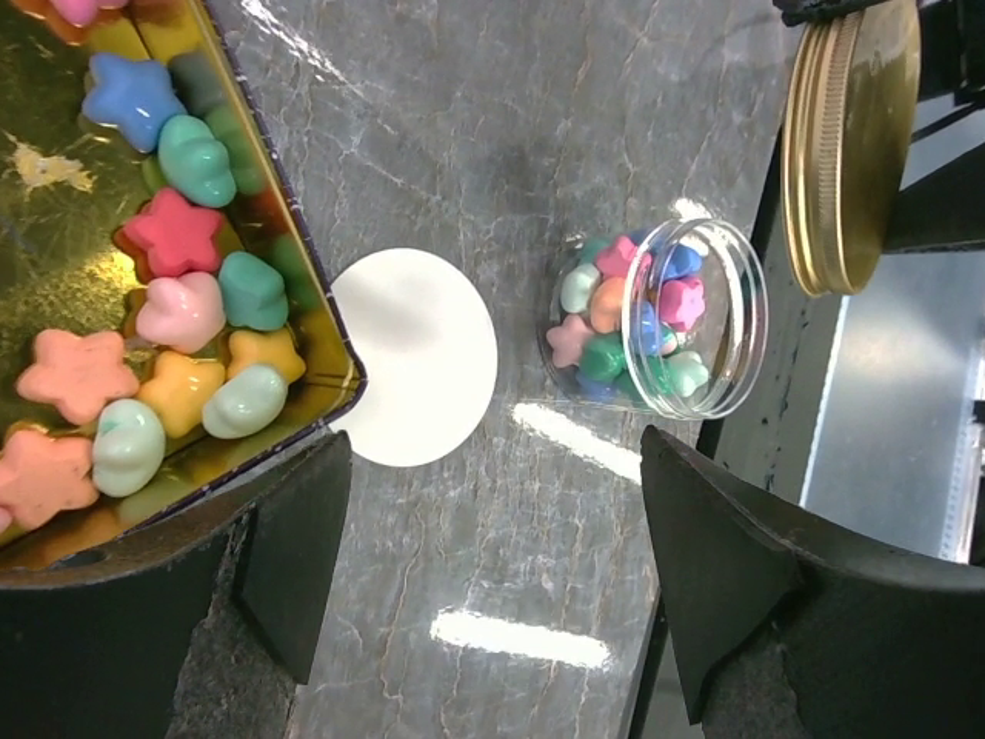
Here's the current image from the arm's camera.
- lateral correction for the jar: Right
- TCP approach offset of the white disc: 0.08 metres
- gripper lateral delta to the lid @ (856, 68): Right 0.08 metres
- side shift to align with the white disc: Left 0.03 metres
- the lid @ (856, 68) forward separation from fingertips along the tool axis: 0.06 metres
